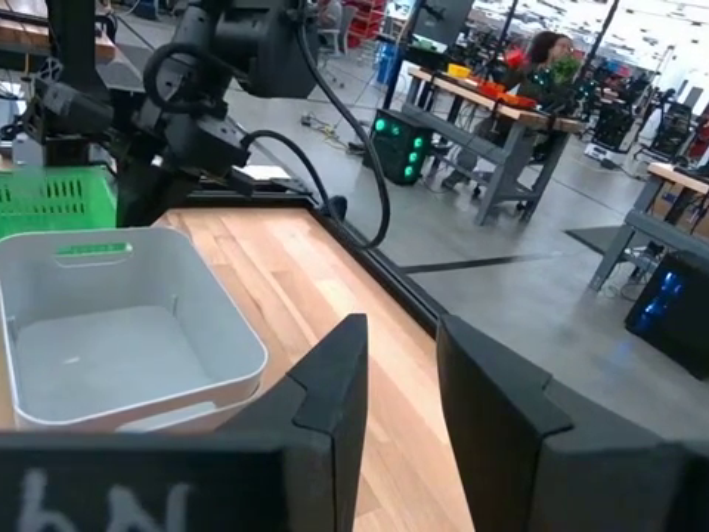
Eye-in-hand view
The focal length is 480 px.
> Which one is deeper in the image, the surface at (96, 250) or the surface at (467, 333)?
the surface at (96, 250)
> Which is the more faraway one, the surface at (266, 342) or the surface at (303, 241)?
the surface at (303, 241)
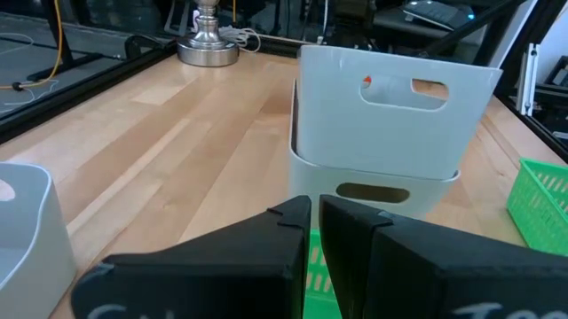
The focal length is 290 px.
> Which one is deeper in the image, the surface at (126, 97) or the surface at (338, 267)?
the surface at (126, 97)
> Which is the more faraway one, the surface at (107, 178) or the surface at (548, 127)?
the surface at (548, 127)
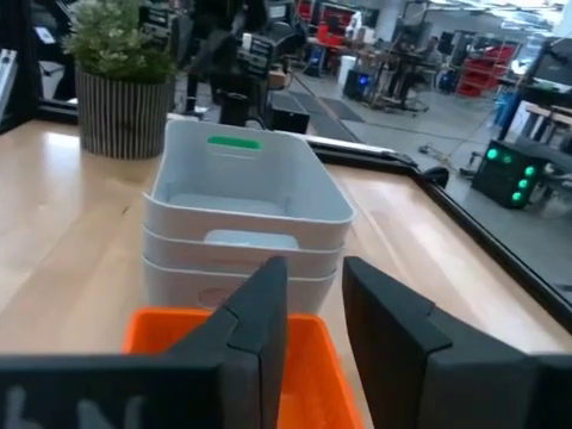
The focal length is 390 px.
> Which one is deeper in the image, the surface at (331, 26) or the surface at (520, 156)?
the surface at (331, 26)
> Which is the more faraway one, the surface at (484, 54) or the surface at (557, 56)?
the surface at (484, 54)
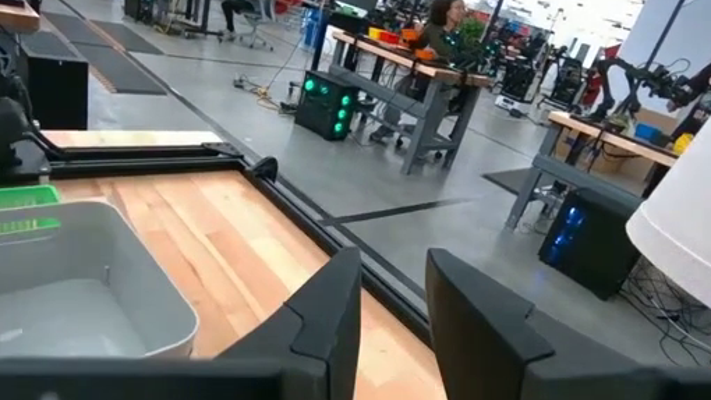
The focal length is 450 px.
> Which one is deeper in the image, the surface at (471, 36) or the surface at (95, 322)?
the surface at (471, 36)
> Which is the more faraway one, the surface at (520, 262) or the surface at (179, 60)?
the surface at (179, 60)
